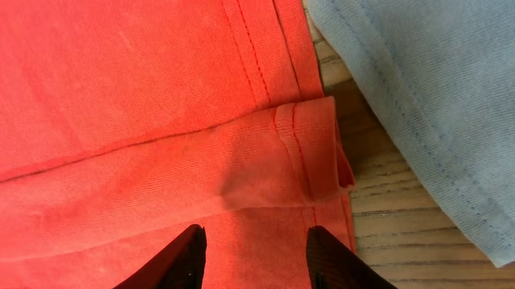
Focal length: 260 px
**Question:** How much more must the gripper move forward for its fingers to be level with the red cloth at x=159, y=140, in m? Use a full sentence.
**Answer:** The forward distance from the fingertips along the approach axis to the red cloth at x=159, y=140 is 0.044 metres.

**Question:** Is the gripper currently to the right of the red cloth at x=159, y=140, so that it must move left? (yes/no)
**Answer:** yes

